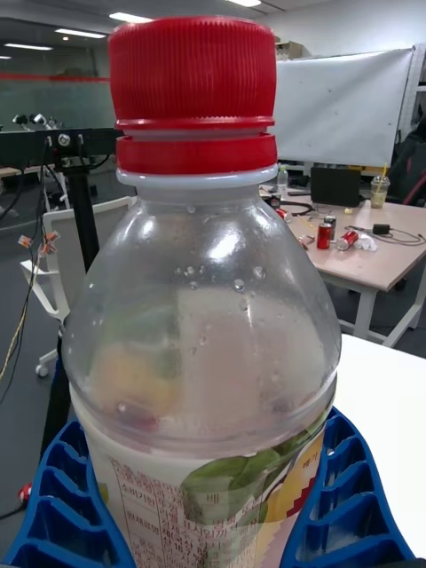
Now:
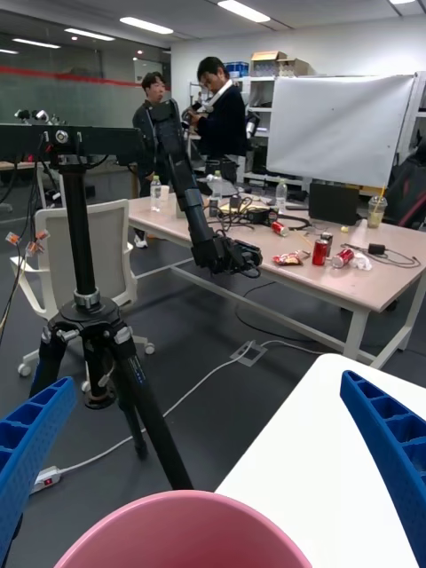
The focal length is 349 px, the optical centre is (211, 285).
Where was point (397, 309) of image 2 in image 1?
[406, 288]
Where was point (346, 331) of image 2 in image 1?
[355, 313]
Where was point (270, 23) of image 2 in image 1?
[261, 7]
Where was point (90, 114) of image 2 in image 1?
[86, 114]
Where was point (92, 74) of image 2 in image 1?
[86, 73]
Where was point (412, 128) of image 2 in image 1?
[413, 103]
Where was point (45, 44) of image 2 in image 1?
[37, 47]
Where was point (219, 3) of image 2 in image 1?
out of view
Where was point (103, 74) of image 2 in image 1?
[97, 73]
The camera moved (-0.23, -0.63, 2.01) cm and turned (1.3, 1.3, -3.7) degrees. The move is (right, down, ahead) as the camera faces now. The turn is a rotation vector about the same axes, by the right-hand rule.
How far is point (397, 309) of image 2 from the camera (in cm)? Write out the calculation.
Match in image 1: (406, 288)
Lens distortion: small
With the camera's turn undone = (406, 288) rotated by (-1.3, -1.3, 3.7) degrees = (395, 308)
Disparity in x = 395 - 397 = -2 px, too small to triangulate
Depth by eye ~ 268.3 cm
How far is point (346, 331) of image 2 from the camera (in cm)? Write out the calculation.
Match in image 1: (355, 313)
Lens distortion: small
With the camera's turn undone = (355, 313) rotated by (-1.3, -1.3, 3.7) degrees = (344, 330)
Disparity in x = 344 - 346 = -2 px, too small to triangulate
Depth by eye ~ 232.7 cm
